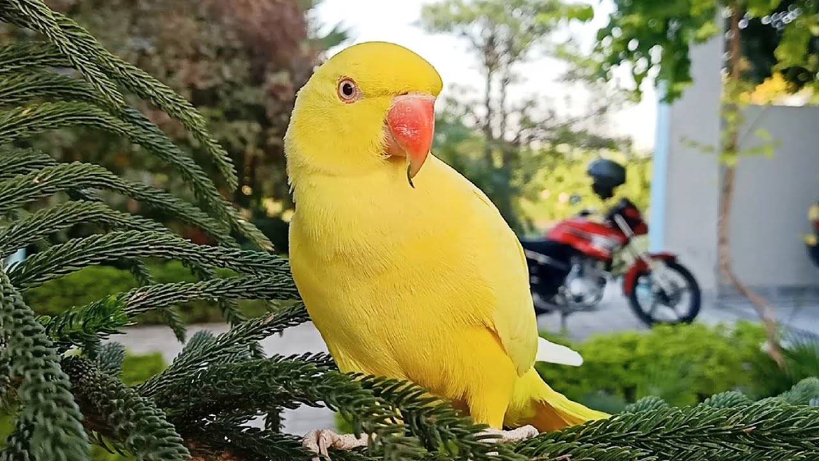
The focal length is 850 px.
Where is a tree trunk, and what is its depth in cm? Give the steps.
Location: (729, 197)
Edge pixels: (731, 5), (771, 356)
Span in pixels = √((771 - 731)² + (356 - 5)²) = 353 px
Physical span ≈ 197.2 cm
Depth = focal length × physical span / span in pixels = 850 × 197.2 / 353 = 474.8 cm
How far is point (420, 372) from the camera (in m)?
1.873
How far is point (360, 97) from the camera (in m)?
1.856
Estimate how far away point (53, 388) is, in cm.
140.7
